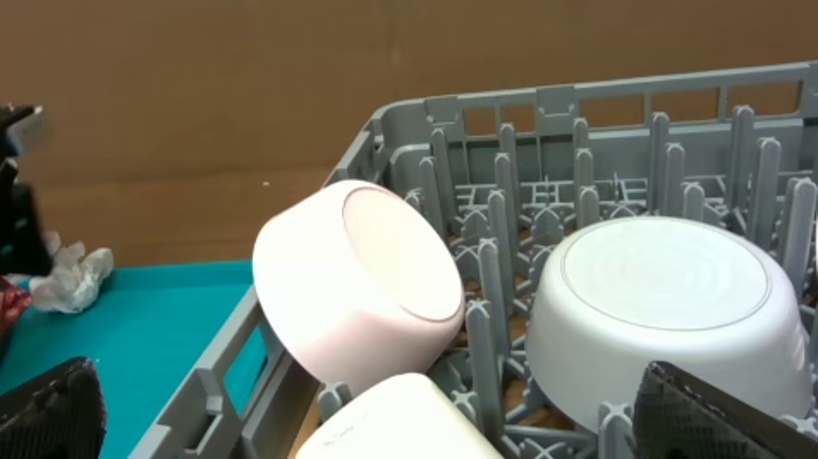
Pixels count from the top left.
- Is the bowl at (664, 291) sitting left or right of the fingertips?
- right
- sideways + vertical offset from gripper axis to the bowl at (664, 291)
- right by 4.8in, down by 2.5in
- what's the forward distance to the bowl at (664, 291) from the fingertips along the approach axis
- about 4.6in
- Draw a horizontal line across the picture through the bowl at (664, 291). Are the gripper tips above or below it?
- below
